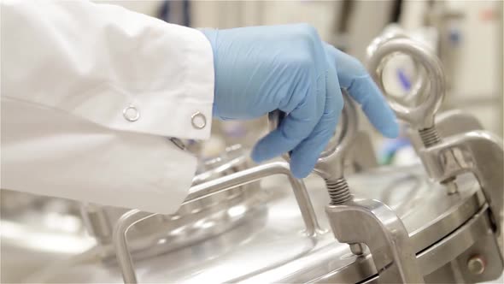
**gripper aperture needed for the blue nitrile glove?**
A gripper closing on the blue nitrile glove needs an opening of about 111 millimeters.

**What is the real-world size of the bolt ring loop at pixel (431, 71) at its longest?**
Taking its longest dimension, the bolt ring loop at pixel (431, 71) measures about 83 millimeters.

**Camera distance of the blue nitrile glove?**
Along the camera's viewing axis, the blue nitrile glove is 599 millimeters out.

